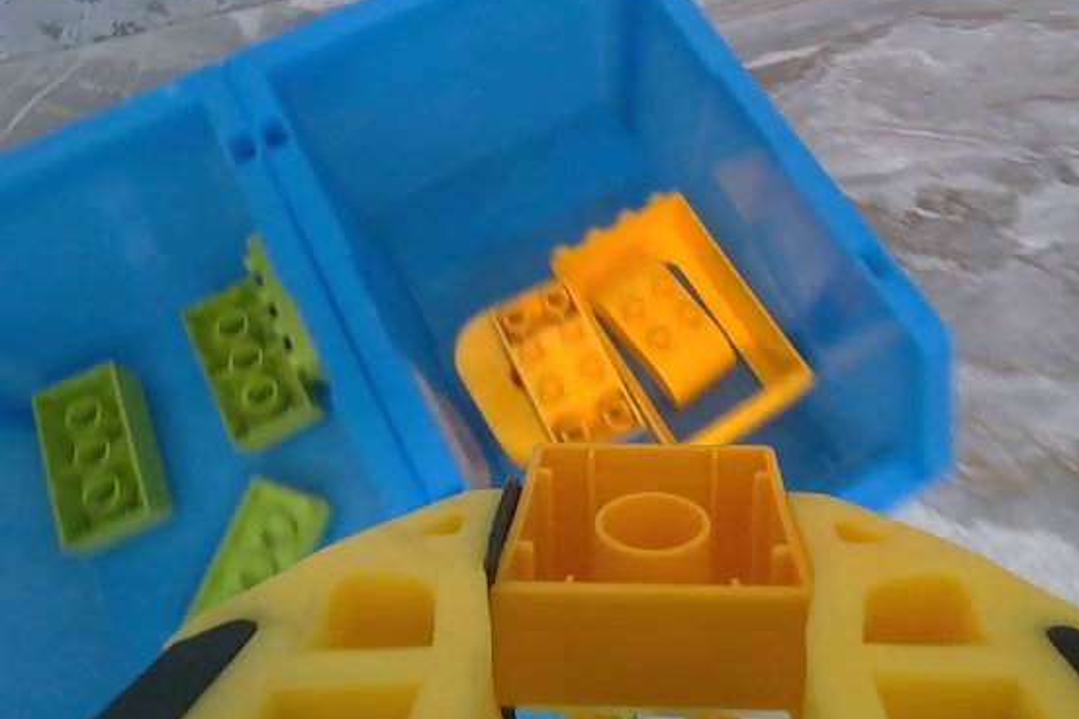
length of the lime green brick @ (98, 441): 7 centimetres
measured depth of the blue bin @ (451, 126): 33 centimetres
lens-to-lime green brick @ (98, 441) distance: 29 centimetres
